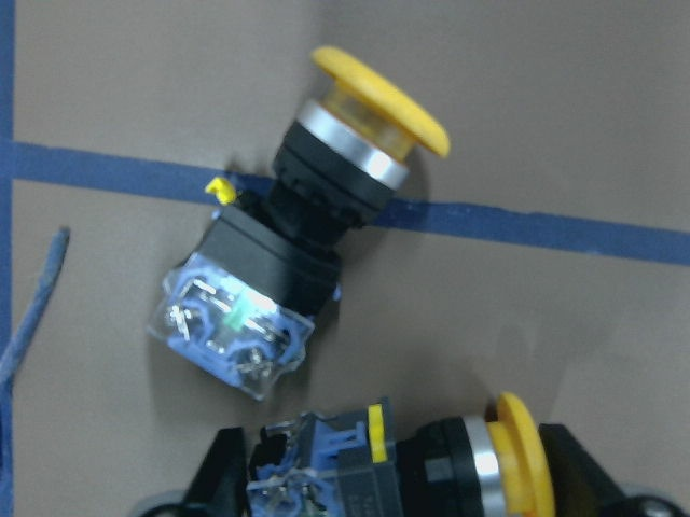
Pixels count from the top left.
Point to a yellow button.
[431, 469]

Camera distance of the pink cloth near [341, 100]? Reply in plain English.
There isn't a pink cloth in this view.

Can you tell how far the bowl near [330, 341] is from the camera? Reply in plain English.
No bowl in view, so I can't say.

